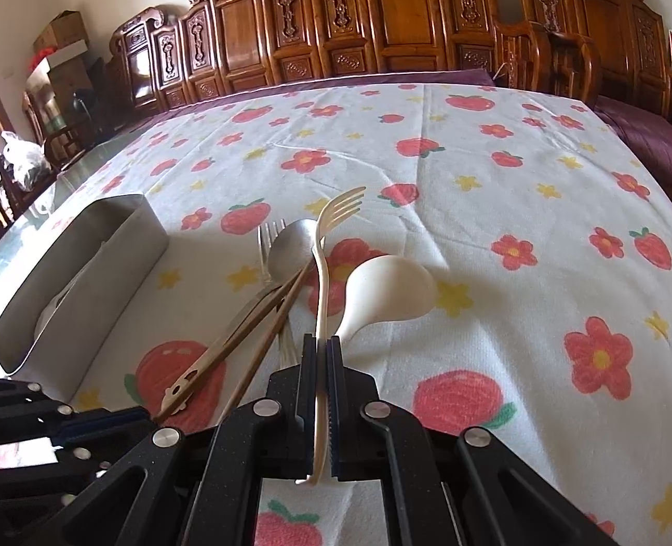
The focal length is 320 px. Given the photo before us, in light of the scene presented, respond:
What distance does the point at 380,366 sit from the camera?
0.17 metres

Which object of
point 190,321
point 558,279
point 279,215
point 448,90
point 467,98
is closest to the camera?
point 558,279

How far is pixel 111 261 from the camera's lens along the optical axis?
0.695ft

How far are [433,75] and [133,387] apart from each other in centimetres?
113.9

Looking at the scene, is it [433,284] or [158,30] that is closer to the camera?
[433,284]

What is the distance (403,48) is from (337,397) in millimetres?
1236

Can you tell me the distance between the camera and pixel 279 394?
0.09 m

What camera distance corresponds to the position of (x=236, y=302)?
8.50 inches

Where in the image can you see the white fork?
(322, 284)

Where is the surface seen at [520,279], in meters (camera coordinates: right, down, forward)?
(0.123, 0.005, 0.187)

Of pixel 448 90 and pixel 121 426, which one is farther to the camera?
pixel 448 90

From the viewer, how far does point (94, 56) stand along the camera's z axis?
1258 mm

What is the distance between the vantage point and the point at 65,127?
1191 millimetres

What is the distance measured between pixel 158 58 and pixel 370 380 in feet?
6.11

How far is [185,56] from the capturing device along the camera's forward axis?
1175mm

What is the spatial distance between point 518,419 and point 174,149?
1.967ft

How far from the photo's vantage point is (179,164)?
427 millimetres

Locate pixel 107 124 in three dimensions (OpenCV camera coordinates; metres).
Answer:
(-1.369, -0.892, 1.409)

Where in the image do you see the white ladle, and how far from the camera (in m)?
(384,287), 0.176 m
